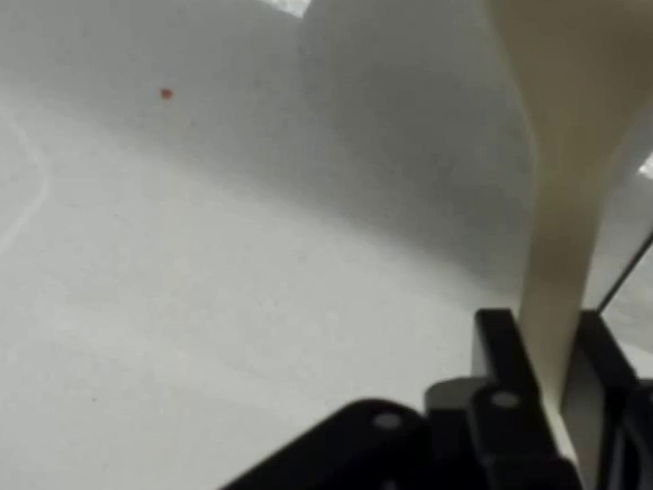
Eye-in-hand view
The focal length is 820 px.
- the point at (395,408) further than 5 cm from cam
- yes
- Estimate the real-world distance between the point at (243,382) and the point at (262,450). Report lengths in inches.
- 0.9 in
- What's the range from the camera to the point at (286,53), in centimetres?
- 16.6 cm
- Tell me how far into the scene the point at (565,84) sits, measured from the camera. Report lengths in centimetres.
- 15.1 cm
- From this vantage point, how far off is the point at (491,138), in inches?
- 6.7 in
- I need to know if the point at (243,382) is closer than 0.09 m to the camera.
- no
